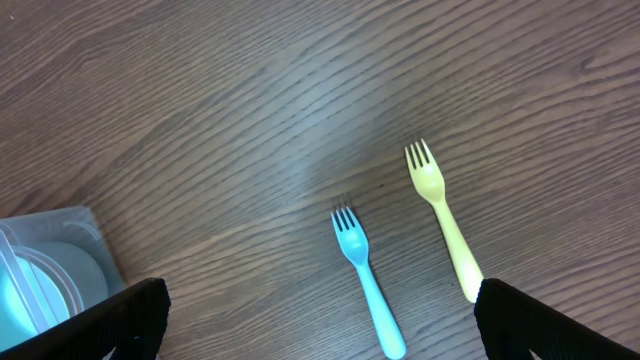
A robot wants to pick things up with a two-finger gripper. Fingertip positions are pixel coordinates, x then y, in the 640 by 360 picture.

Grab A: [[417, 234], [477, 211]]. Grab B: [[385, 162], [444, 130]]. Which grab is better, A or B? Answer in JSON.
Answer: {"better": "A", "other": "slips"}

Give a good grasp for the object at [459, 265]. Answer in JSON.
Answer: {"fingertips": [[427, 231], [465, 214]]}

